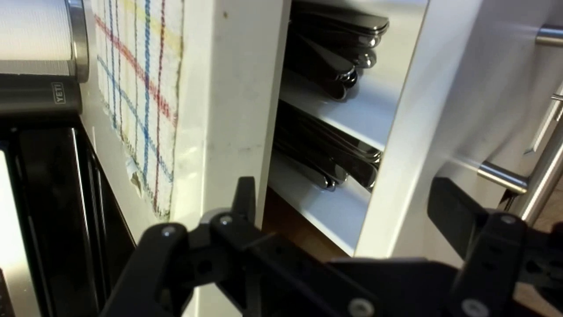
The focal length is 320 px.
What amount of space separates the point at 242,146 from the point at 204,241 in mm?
87

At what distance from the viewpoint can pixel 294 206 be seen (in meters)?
0.323

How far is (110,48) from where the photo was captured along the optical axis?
32.2 cm

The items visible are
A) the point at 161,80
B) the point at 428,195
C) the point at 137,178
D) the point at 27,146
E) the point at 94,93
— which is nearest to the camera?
the point at 428,195

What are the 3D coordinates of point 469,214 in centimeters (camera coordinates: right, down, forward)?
(7.3, 2.2, 12.7)

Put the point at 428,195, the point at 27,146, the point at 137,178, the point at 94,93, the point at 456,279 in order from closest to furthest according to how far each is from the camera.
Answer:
the point at 456,279
the point at 428,195
the point at 137,178
the point at 94,93
the point at 27,146

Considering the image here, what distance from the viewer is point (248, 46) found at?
167 mm

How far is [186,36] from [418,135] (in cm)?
13.1

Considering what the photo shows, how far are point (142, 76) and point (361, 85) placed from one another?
0.177 metres

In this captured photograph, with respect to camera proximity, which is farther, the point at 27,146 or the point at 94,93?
the point at 27,146

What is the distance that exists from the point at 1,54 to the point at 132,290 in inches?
19.29

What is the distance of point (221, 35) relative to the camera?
0.518 feet

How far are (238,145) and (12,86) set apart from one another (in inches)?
20.18

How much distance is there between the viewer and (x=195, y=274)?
0.113 m

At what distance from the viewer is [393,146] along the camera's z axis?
0.547 feet

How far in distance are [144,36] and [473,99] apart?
0.692 ft

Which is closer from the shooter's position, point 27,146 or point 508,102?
point 508,102

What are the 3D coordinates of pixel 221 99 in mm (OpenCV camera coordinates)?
(-33, -32, 171)

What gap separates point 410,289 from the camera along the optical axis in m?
0.086

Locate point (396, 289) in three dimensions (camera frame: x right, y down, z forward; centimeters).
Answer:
(3.0, 3.5, 8.6)

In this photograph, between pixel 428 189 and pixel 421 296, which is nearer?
pixel 421 296

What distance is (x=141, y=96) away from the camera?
257mm

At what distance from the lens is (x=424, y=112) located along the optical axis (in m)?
0.150
